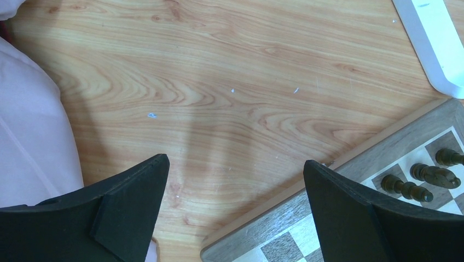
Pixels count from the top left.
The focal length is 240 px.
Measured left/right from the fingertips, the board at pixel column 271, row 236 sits 34 millimetres right.
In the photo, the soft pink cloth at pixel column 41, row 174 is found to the left of the gripper.
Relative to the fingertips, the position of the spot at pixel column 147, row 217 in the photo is lower.
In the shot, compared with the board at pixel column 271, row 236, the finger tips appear higher.
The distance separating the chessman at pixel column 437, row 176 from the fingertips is 175 millimetres.
